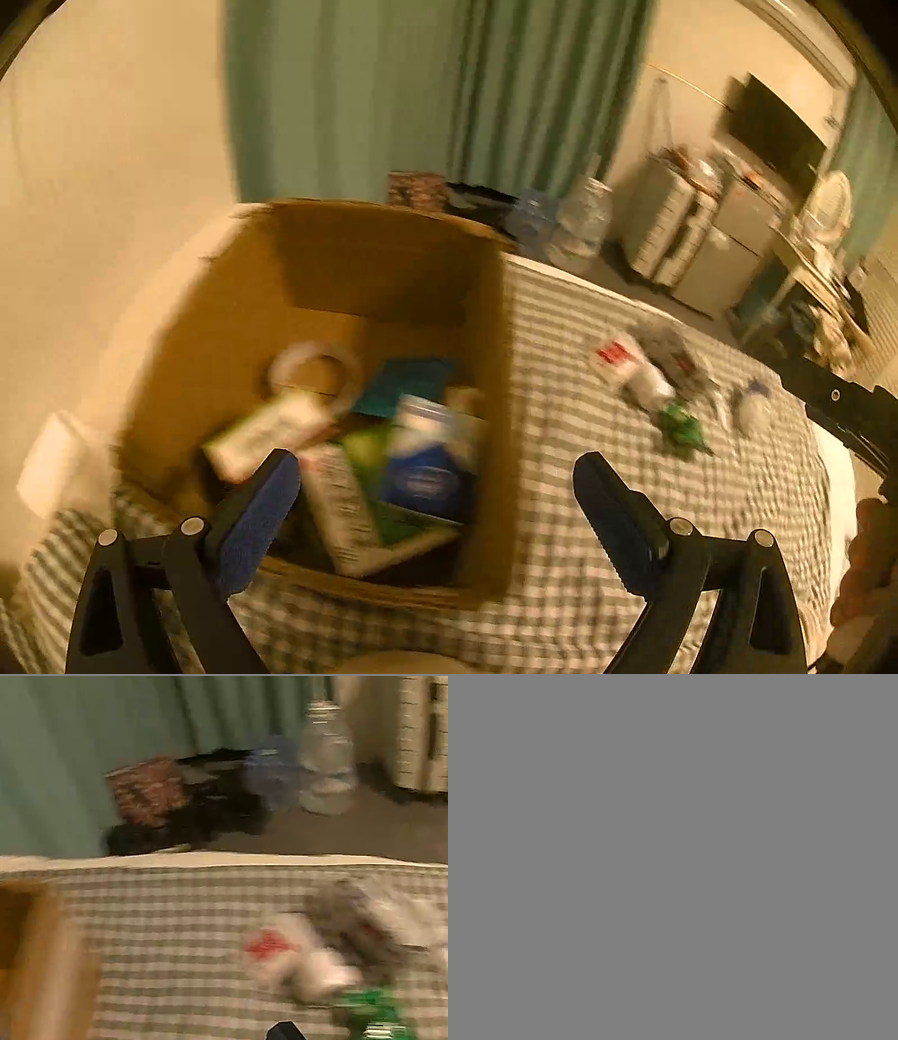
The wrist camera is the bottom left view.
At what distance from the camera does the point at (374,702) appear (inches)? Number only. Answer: 61.1
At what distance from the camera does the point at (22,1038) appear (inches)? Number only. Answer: 7.3
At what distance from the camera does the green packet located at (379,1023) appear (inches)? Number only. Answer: 10.4
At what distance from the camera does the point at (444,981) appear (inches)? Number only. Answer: 11.7
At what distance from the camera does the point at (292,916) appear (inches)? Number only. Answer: 14.0
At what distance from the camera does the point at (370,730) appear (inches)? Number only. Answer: 64.5
